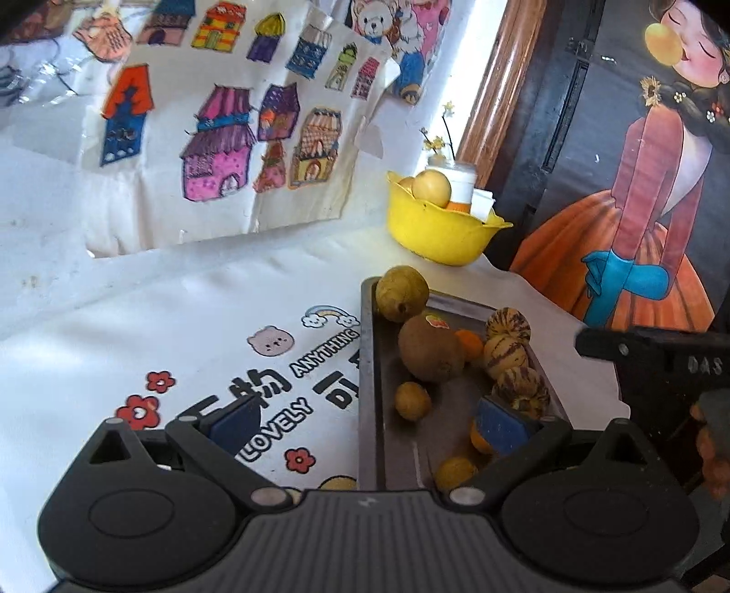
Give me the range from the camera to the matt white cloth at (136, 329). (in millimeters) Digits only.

223

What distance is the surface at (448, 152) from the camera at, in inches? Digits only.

20.8

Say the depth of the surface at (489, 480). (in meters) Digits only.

0.064

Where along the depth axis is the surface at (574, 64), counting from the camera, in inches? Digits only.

20.7

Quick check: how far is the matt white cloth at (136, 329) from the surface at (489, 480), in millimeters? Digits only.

265

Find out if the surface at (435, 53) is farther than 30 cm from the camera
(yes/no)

Yes.

